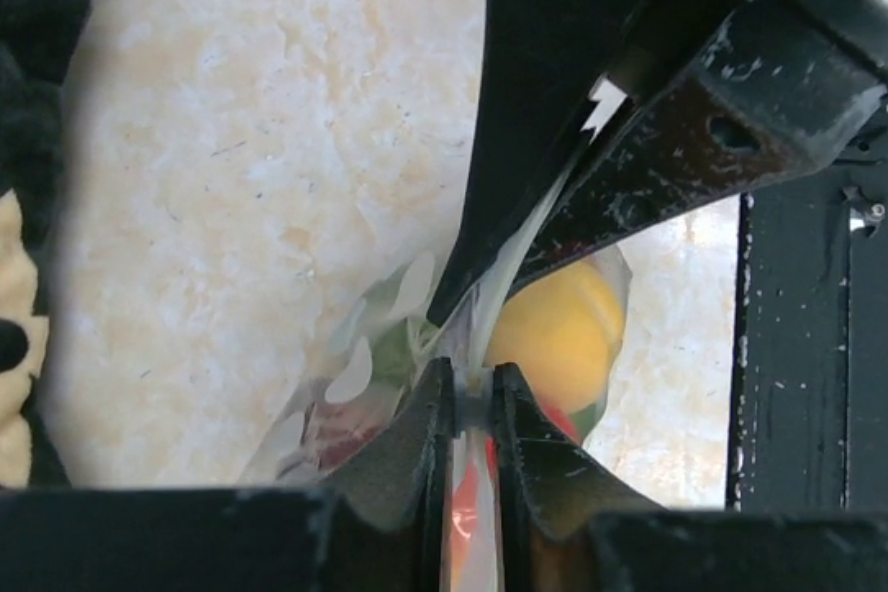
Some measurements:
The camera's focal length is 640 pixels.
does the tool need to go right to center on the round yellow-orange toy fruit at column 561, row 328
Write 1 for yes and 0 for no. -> 1
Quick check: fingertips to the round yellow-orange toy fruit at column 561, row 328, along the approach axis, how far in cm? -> 5.1 cm
